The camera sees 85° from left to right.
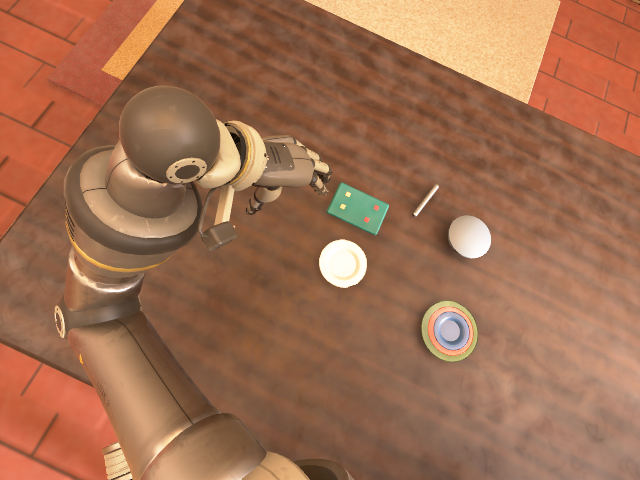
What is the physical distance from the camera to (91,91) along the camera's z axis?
1.553 meters

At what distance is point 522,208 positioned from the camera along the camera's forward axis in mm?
812

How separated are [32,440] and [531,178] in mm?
1771

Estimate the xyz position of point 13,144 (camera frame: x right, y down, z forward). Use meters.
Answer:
(-1.296, -0.404, 1.475)

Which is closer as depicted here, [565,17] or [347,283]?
[347,283]

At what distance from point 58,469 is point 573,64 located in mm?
3004

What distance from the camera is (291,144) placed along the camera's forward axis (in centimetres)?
38.9

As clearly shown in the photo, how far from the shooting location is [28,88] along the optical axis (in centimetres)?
154.7

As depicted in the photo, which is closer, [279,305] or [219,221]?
[219,221]

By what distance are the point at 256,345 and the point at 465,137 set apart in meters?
0.677

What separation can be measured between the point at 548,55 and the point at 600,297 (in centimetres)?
176.0

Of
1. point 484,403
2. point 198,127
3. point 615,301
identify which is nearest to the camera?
point 198,127

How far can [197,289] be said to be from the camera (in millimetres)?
684

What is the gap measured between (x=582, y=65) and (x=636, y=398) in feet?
6.432

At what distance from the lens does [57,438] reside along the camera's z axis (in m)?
1.226

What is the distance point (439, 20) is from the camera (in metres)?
1.889

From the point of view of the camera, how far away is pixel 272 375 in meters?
0.659

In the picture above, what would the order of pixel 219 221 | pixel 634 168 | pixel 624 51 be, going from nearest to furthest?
pixel 219 221 → pixel 634 168 → pixel 624 51

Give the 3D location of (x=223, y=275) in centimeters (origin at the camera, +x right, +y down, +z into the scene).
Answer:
(-19.3, 7.1, 69.7)

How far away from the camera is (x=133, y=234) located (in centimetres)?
29.6

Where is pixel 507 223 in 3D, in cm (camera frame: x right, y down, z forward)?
(42.9, -3.8, 79.8)

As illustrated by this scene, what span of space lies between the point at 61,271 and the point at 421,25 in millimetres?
1993

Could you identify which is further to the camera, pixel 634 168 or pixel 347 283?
pixel 634 168
